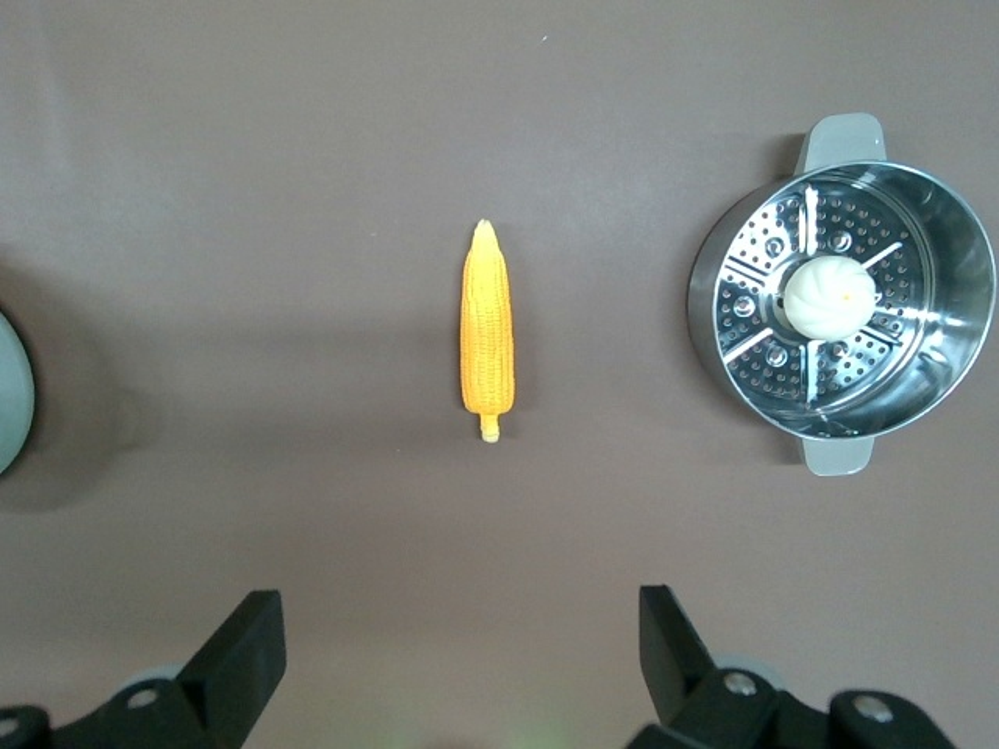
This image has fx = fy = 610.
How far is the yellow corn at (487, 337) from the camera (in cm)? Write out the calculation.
Physical size ≈ 20.9 cm
Opposite edges: (487, 220), (487, 442)
Apparent size = 442 − 220 = 222 px
Depth = focal length × physical size / apparent size = 610 × 20.9 / 222 = 57.4 cm
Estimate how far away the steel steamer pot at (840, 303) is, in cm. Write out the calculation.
Physical size ≈ 25.4 cm
Opposite edges: (746, 196), (945, 395)
Apparent size = √((945 − 746)² + (395 − 196)²) = 281 px
Depth = focal length × physical size / apparent size = 610 × 25.4 / 281 = 55.1 cm
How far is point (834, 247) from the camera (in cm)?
57.0
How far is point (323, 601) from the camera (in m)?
0.651
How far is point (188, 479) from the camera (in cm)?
62.7
